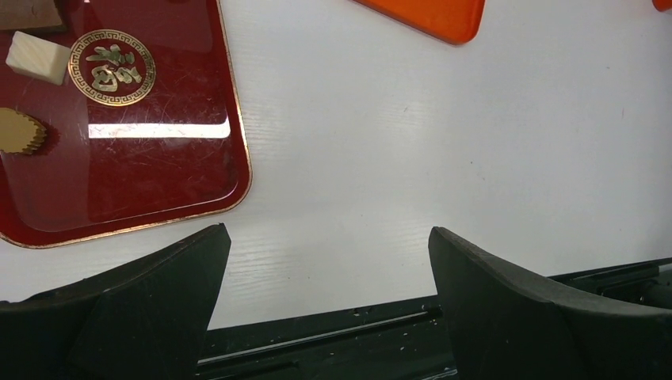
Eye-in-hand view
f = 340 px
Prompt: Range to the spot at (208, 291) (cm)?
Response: About 12.6 centimeters from the camera.

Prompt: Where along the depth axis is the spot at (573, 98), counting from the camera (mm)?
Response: 428 millimeters or so.

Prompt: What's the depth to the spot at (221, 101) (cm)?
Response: Roughly 27.8 centimeters from the viewpoint.

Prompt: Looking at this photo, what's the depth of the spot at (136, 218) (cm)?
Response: Its depth is about 25.9 centimeters.

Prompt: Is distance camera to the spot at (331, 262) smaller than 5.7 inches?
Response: No

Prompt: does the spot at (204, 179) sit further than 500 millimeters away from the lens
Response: No

